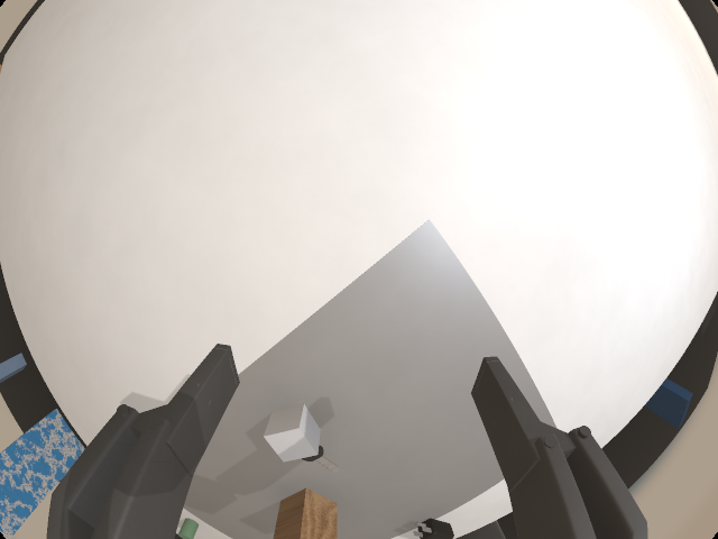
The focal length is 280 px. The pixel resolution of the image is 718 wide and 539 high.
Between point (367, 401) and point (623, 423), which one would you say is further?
point (623, 423)

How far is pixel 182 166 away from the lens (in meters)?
0.156

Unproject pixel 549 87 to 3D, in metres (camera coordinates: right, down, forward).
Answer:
(0.160, -0.153, 0.157)

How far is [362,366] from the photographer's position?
0.184m

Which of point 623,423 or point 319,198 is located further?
point 623,423

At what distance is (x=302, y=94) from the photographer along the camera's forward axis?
0.505ft

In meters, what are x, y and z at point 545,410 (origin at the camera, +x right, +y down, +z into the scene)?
(0.184, 0.139, 0.204)

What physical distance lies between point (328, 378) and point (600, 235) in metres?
0.261

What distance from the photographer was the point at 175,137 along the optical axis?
0.152 m

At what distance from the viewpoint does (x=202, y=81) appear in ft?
0.480

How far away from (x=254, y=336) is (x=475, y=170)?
18.8 centimetres

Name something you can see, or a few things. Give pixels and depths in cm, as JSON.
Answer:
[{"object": "charger", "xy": [434, 530], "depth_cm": 20.2}, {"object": "cap", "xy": [189, 528], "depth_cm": 20.0}, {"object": "block", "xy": [293, 434], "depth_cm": 16.0}]

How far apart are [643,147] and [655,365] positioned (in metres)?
0.305

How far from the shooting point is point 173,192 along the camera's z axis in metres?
0.159

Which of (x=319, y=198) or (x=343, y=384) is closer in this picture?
(x=319, y=198)

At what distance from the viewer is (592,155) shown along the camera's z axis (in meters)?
0.168

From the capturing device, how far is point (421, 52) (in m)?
0.151

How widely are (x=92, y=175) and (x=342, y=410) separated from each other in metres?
0.290
